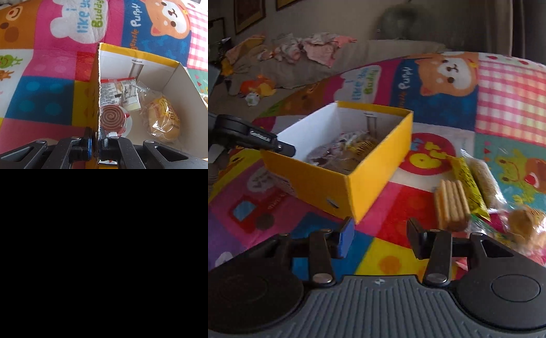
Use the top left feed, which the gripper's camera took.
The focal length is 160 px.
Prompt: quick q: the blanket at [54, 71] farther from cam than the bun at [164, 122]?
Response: Yes.

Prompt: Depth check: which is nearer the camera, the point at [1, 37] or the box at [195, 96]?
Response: The box at [195, 96] is the nearer one.

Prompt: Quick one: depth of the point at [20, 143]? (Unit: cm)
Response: 16.9 cm or so.

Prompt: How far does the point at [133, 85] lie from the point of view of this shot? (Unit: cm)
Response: The camera is 26.0 cm from the point at [133, 85].

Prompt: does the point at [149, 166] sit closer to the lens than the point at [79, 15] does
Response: Yes.

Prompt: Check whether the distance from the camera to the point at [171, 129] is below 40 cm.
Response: Yes.

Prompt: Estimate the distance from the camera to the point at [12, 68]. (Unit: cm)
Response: 28.0 cm.

